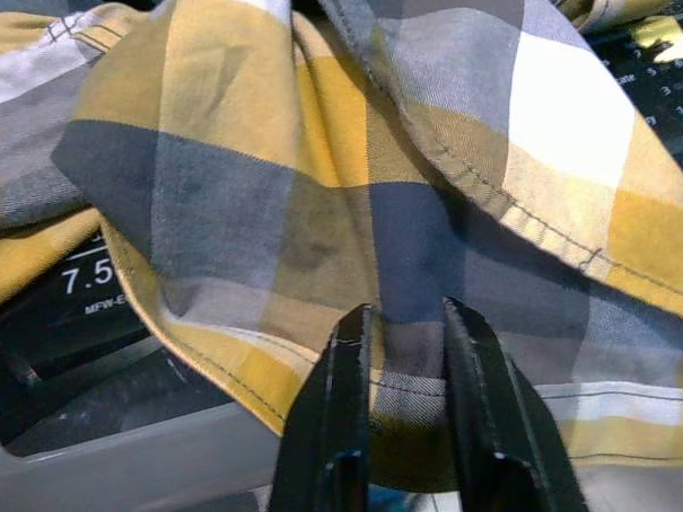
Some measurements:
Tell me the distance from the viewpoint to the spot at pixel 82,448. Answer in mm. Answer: That's 124 mm.
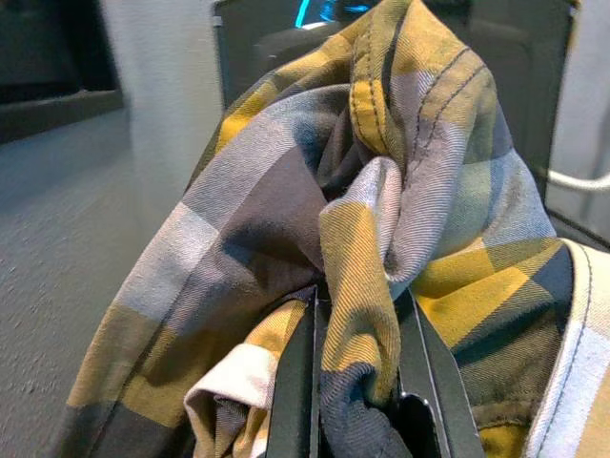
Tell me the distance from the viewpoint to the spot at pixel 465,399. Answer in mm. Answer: That's 65 mm.
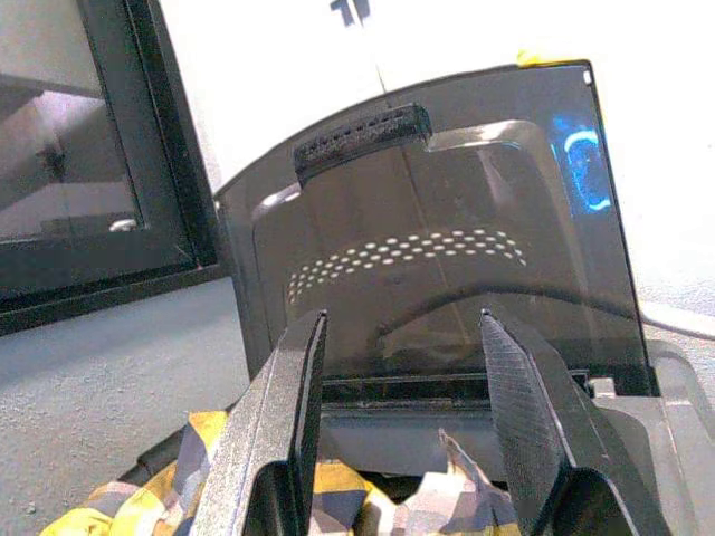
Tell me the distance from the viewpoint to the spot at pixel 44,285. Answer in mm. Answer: That's 527 mm.
